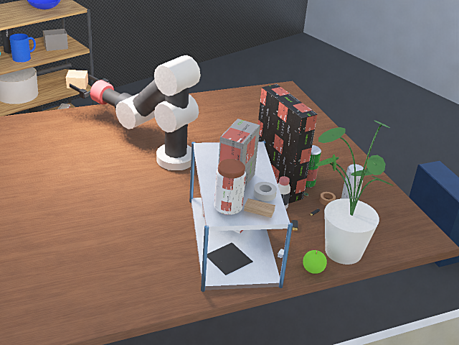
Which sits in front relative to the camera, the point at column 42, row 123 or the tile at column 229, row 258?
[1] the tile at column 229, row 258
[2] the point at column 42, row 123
1
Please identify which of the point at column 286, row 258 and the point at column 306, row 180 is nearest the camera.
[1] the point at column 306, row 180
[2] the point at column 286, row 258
2
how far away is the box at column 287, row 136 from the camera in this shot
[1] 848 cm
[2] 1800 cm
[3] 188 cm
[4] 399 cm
3
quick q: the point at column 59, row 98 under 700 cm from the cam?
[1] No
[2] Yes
2
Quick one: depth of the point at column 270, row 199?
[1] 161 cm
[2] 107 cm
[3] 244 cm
1
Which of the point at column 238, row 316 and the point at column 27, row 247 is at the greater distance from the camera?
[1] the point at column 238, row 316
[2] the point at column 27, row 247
1
